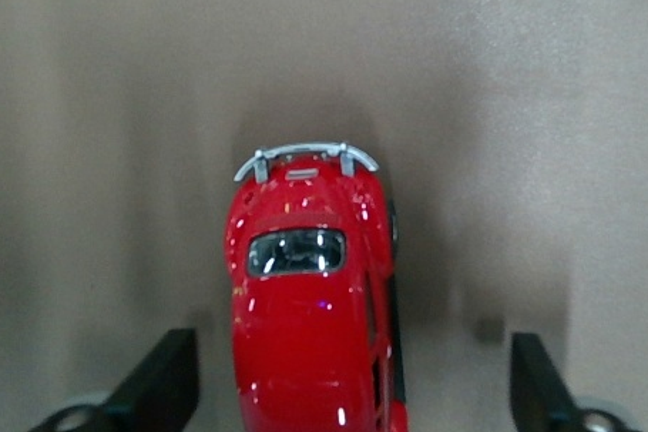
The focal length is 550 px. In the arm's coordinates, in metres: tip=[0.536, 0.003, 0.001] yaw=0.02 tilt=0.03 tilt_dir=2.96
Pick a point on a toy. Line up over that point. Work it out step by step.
Toy: at (311, 331)
Where the gripper would land: (360, 348)
Gap right in the picture: about -0.009 m
Gap up in the picture: about 0.020 m
Picture right, in the arm's axes = (cos(yaw), sin(yaw)) = (cos(0.02), sin(0.02)) = (1.000, 0.020)
Picture up, in the arm's axes = (-sin(yaw), cos(yaw)) = (-0.020, 1.000)
Move = gap right * picture right + gap up * picture up = -0.009 * (1.000, 0.020) + 0.020 * (-0.020, 1.000) = (-0.009, 0.020) m
Target = tip + move = (0.536, 0.003) + (-0.009, 0.020) = (0.527, 0.023) m
Distance to move = sqrt((-0.009)^2 + 0.020^2) = 0.022 m
Lined up before moving (within 0.02 m)? 0.022 >= 0.02, so no
